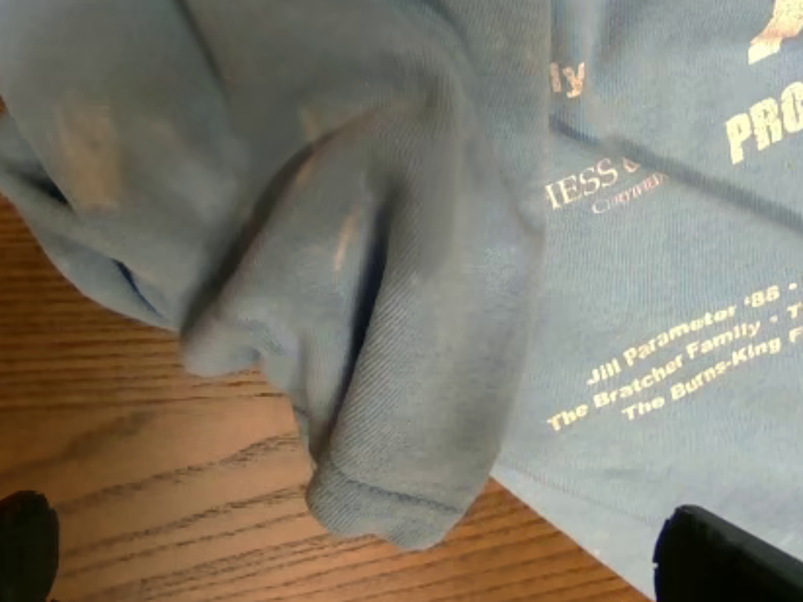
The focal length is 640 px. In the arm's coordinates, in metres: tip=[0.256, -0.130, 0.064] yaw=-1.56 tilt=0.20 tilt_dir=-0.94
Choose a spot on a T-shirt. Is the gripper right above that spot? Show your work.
T-shirt: at (548, 194)
Where the gripper would land: (329, 417)
Offset right in the image: about 0.056 m
Offset up in the image: about 0.038 m
Image right, in the arm's axes = (cos(yaw), sin(yaw)) = (cos(-1.56), sin(-1.56)) = (0.011, -1.000)
Image up, in the arm's axes = (-sin(yaw), cos(yaw)) = (1.000, 0.011)
Move = offset right * image right + offset up * image up = 0.056 * (0.011, -1.000) + 0.038 * (1.000, 0.011) = (0.039, -0.056) m
New position = tip + move = (0.256, -0.130) + (0.039, -0.056) = (0.295, -0.186) m
Distance to move = sqrt(0.039^2 + (-0.056)^2) = 0.068 m
Lined up (within 0.02 m)? 0.068 >= 0.02, so no
